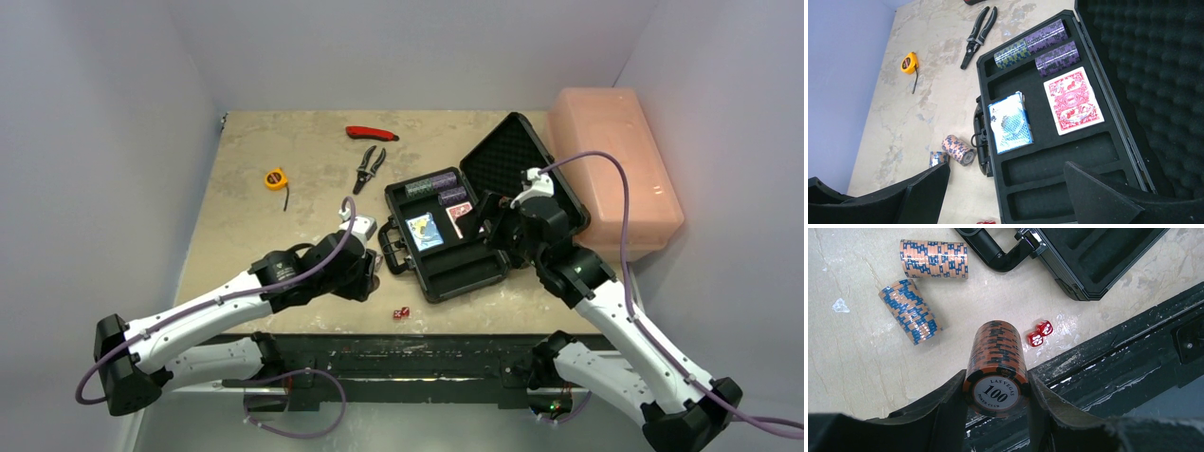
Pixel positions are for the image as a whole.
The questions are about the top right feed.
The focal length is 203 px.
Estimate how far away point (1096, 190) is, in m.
0.093
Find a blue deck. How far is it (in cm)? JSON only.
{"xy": [1009, 122], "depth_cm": 33.4}
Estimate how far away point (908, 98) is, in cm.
60.5
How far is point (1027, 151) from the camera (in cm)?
32.0
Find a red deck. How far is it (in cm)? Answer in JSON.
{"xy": [1072, 100], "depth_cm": 29.7}
